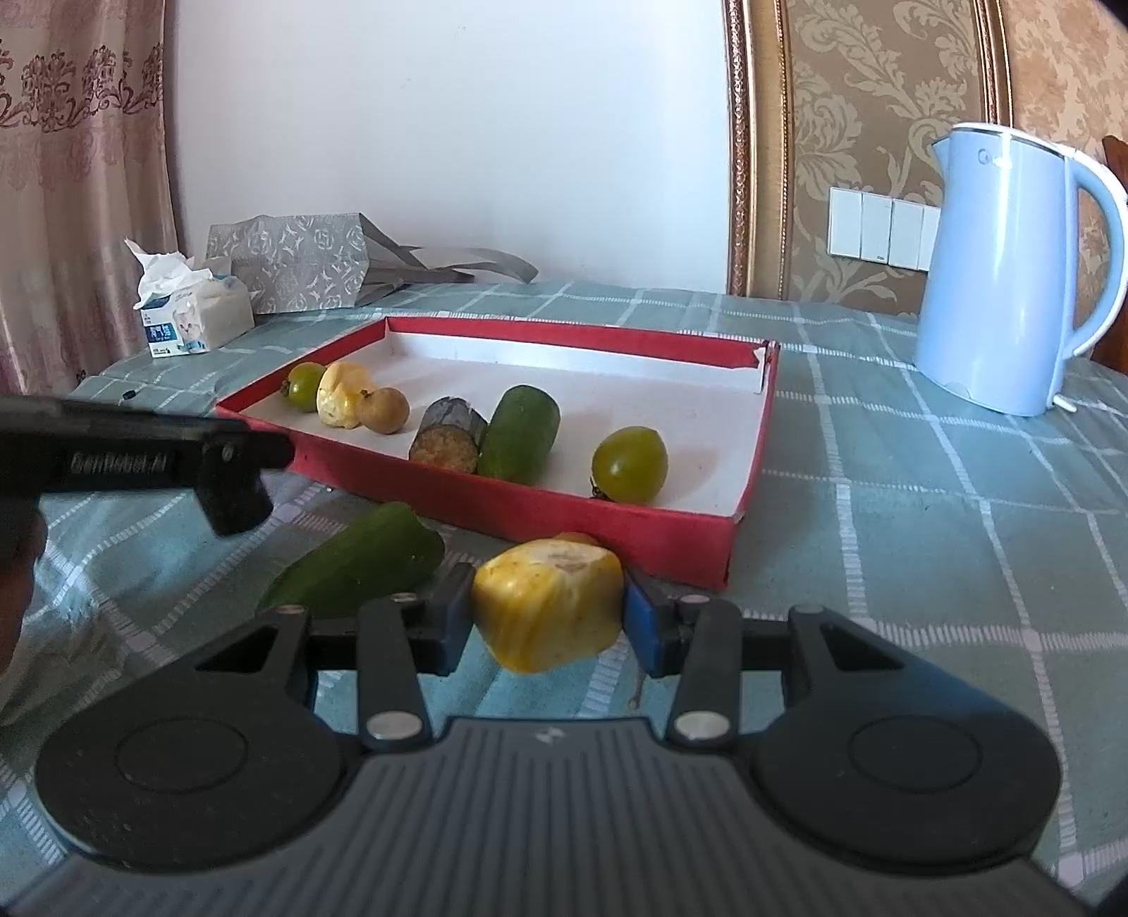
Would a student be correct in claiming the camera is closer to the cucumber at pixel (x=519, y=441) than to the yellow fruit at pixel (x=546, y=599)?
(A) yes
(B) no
B
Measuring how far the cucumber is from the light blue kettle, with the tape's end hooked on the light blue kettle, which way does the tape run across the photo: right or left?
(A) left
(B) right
A
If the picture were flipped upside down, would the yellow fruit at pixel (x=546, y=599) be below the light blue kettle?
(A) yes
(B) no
B
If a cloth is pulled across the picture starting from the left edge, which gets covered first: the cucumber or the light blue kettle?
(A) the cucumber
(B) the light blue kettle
A
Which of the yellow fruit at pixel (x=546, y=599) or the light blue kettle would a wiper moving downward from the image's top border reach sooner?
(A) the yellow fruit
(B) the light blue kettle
B
